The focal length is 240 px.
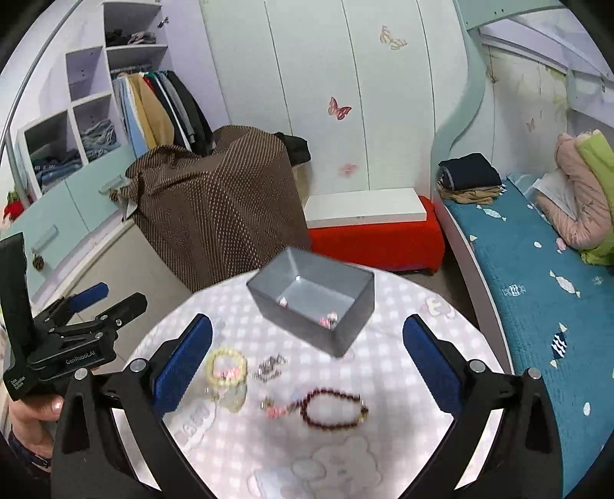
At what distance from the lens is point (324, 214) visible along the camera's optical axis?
119.9cm

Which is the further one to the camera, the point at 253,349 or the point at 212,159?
the point at 212,159

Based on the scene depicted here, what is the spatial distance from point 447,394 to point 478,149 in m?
1.470

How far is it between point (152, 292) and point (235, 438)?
2.765ft

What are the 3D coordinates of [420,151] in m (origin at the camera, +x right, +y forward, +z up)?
(0.633, 1.127, 0.545)

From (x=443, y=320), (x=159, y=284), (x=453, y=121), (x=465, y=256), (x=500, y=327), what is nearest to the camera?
(x=443, y=320)

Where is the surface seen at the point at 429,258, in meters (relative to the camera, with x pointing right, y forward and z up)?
(0.649, 1.130, -0.042)

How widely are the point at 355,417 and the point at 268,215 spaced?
753 mm

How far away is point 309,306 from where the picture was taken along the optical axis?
340mm

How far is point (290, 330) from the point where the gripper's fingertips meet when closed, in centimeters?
18.7

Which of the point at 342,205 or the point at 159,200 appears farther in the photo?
the point at 342,205

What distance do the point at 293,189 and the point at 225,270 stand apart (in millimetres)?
474

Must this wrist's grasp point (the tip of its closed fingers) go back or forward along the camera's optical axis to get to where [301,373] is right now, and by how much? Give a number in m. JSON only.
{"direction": "forward", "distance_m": 0.130}

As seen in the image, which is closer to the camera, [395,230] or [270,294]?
[270,294]

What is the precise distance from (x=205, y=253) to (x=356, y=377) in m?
0.706

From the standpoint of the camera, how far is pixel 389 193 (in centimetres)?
124.9

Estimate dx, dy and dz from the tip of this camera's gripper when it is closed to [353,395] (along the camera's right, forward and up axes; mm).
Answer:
(51, 93, -124)

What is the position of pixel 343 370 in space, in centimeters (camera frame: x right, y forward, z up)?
(4.3, 25.1, -14.1)

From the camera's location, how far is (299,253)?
347 mm

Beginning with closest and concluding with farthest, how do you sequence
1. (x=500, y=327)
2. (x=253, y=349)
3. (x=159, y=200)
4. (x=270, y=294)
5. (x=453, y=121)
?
(x=253, y=349) < (x=270, y=294) < (x=500, y=327) < (x=159, y=200) < (x=453, y=121)

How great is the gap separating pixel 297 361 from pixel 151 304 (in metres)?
0.834

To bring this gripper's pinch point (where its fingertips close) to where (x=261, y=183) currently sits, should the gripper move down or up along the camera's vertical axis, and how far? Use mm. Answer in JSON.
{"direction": "up", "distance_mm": 269}

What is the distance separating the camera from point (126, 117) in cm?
68.0

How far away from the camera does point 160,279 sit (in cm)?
87.8

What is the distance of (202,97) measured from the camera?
104.6 cm

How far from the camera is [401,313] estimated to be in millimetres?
295

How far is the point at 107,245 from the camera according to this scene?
2.054 feet
